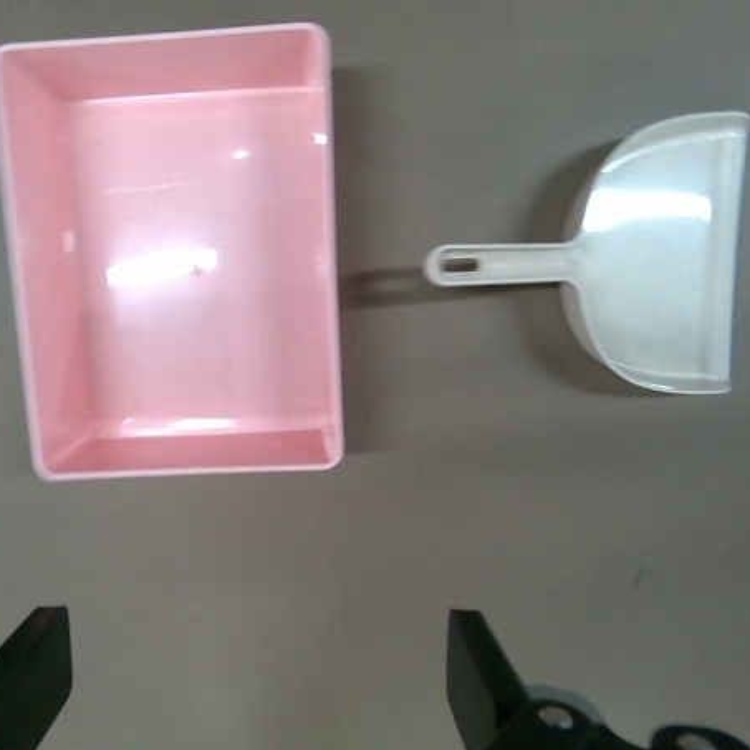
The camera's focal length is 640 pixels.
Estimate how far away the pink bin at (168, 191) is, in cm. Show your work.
Real size ≈ 26.3 cm
Opposite edges: (13, 267), (333, 244)
Apparent size = √((333 − 13)² + (267 − 244)²) = 321 px
Depth = focal length × real size / apparent size = 640 × 26.3 / 321 = 52.4 cm
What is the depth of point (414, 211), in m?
0.561
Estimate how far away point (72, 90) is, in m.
0.534
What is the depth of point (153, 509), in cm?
60.5
